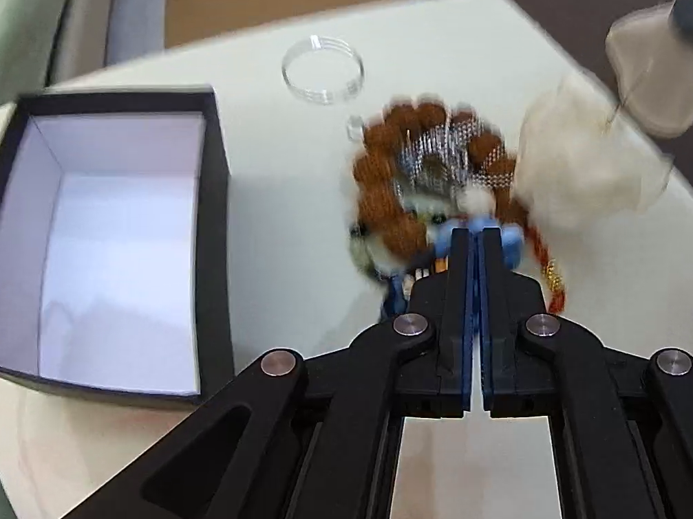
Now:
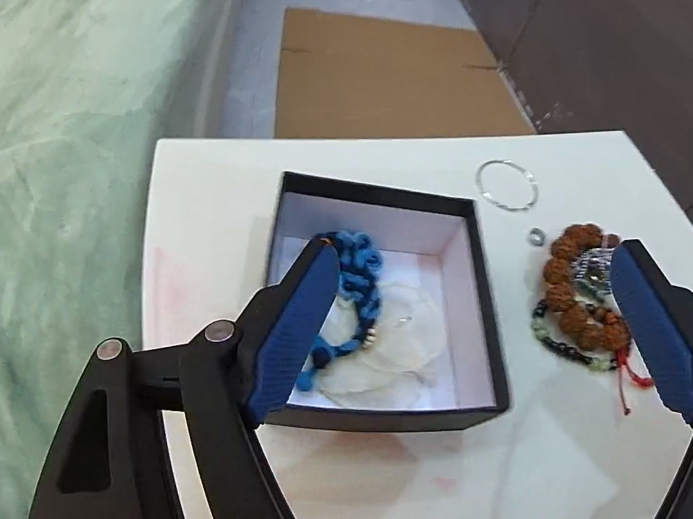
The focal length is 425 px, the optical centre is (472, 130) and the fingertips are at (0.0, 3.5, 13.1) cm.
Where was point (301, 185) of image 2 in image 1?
[37, 110]
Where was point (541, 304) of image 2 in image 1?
[358, 218]
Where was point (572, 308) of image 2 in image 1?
[397, 219]
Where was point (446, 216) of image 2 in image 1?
[183, 117]
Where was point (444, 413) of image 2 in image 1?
[131, 395]
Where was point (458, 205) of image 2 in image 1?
[196, 99]
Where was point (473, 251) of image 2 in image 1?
[204, 158]
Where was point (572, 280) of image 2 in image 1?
[397, 179]
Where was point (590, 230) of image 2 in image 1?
[423, 105]
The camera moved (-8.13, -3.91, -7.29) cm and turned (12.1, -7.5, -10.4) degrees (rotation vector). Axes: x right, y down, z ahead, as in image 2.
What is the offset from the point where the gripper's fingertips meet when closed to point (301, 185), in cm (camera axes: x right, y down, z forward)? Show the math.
Match in image 1: (37, 110)
Lens distortion: too large to triangulate
Depth: about 19.6 cm
Right of the camera: about -8.4 cm
Down from the camera: about 2.7 cm
Offset = (right, down, depth) - fingertips = (-8.4, 2.7, 19.6) - (0.0, 3.5, 13.1) = (-8.4, -0.8, 6.5) cm
Is that point where the fingertips would close? no
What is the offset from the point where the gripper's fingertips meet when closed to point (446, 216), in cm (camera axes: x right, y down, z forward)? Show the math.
Match in image 1: (183, 117)
Lens distortion: too large to triangulate
Depth: about 22.8 cm
Right of the camera = (x - centre x) * depth / focal length = (446 - 472) * 22.8 / 425 = -1.4 cm
Down from the camera = (y - centre y) * depth / focal length = (216 - 130) * 22.8 / 425 = 4.6 cm
Offset = (right, down, depth) - fingertips = (-1.4, 4.6, 22.8) - (0.0, 3.5, 13.1) = (-1.4, 1.1, 9.7) cm
Is that point where the fingertips would close? no
